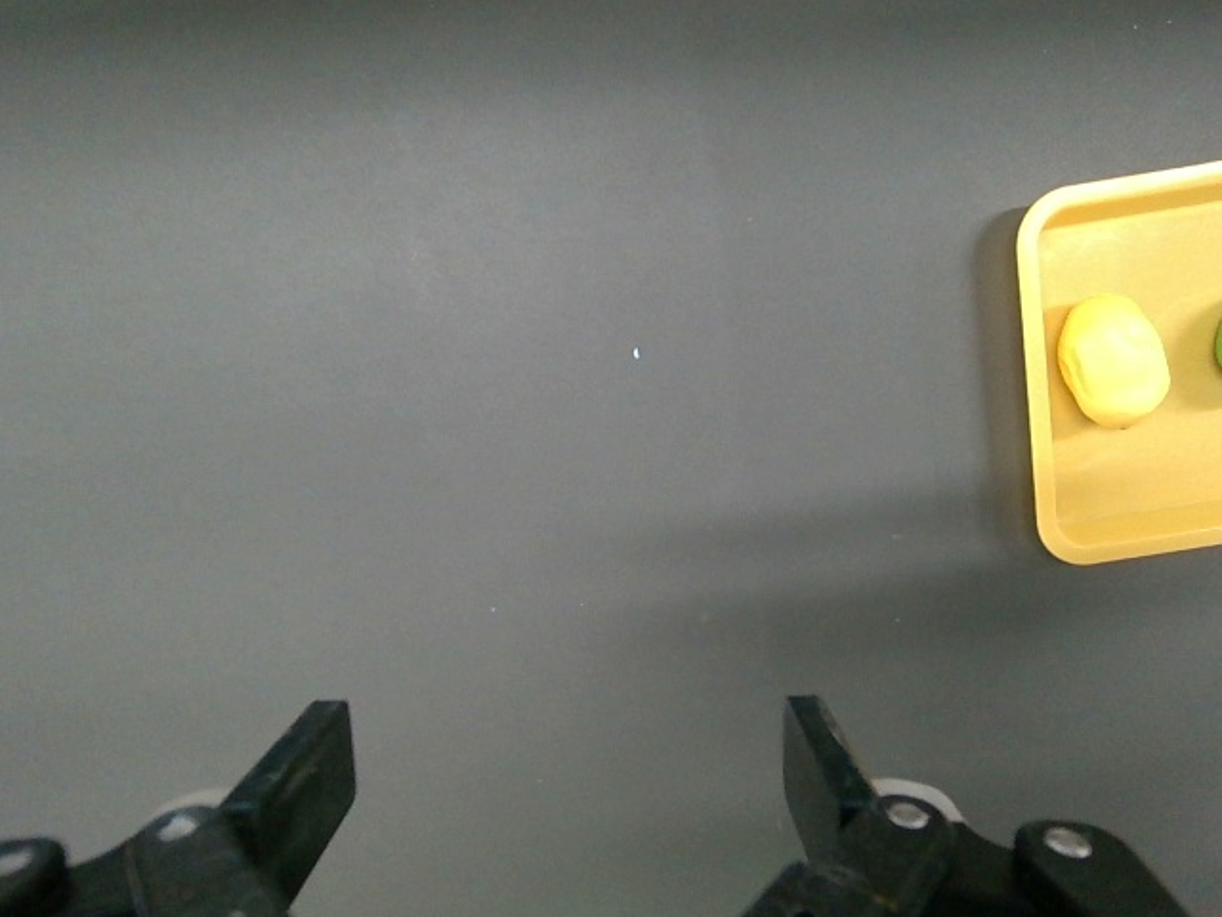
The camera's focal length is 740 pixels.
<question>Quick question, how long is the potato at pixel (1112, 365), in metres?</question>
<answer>About 0.084 m</answer>
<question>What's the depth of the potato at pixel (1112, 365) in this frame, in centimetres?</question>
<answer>About 47.0 cm</answer>
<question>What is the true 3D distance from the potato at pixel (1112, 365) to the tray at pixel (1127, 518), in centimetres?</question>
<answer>About 13.7 cm</answer>
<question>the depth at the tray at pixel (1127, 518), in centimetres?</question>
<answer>About 54.0 cm</answer>
